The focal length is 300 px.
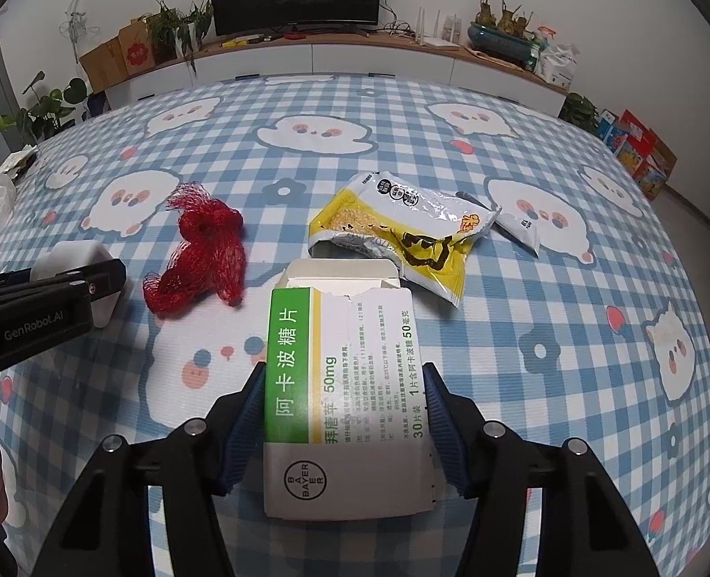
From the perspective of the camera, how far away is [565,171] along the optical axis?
24.6 centimetres

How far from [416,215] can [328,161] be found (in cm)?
8.7

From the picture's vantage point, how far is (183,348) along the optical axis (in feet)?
0.435

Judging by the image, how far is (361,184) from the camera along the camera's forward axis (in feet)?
0.603

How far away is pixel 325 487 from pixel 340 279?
0.279ft

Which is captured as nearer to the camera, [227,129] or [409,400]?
[409,400]

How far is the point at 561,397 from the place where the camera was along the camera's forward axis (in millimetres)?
127

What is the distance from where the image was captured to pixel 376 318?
12.0 centimetres

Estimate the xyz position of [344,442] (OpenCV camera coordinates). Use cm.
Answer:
(-0.3, 5.3, 9.5)

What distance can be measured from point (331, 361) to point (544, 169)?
0.905 ft

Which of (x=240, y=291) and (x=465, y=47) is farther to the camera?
(x=465, y=47)

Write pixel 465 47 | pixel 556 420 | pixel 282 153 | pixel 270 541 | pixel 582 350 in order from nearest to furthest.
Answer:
pixel 270 541, pixel 556 420, pixel 582 350, pixel 282 153, pixel 465 47

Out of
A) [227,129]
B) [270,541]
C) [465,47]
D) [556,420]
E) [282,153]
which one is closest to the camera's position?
[270,541]

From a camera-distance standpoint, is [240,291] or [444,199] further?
[444,199]

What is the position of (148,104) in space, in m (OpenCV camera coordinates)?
(-0.308, -0.281, 0.310)

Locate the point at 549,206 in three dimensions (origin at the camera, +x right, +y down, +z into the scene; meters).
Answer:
(0.162, -0.069, 0.207)

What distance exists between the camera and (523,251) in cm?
17.7

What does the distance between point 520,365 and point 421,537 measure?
9.8 cm

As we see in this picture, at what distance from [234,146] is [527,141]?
303mm

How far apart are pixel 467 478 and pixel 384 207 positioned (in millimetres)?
152

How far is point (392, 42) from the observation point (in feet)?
2.890

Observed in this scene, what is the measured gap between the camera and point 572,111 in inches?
39.39

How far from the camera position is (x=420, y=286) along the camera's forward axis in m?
0.158
